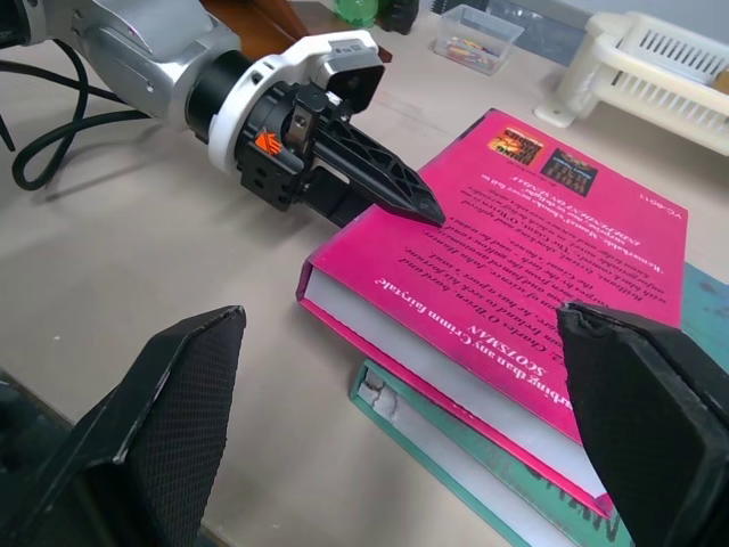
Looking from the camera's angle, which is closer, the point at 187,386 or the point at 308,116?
the point at 187,386

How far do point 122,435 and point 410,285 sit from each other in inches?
5.47

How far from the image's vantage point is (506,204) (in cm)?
24.2

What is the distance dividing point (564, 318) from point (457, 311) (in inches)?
3.26

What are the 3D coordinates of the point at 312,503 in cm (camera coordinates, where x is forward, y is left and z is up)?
(18.3, 1.9, -9.4)

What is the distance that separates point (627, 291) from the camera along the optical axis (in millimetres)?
211

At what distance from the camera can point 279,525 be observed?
0.577 feet

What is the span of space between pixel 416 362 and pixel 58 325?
16.9cm

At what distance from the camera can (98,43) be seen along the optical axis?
21.3 centimetres

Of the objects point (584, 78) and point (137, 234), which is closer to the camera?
point (137, 234)

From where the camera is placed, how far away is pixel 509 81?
56.8 cm

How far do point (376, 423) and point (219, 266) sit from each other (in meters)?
0.123

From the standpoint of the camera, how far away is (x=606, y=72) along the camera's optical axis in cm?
46.2

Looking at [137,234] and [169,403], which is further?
[137,234]

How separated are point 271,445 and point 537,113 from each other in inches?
18.57

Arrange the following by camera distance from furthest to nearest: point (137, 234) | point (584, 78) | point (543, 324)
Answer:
1. point (584, 78)
2. point (137, 234)
3. point (543, 324)

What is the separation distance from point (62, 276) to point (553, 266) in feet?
0.807

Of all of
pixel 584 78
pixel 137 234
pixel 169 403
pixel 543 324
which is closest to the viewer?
pixel 169 403

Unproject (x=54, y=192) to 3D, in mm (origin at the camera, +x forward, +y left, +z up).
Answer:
(266, 182, 49)

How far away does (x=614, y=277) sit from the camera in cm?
21.6

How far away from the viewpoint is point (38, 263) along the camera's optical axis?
9.10 inches

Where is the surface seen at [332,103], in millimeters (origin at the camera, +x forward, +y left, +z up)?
(216, 13, 82)

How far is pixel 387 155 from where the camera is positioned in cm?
22.1
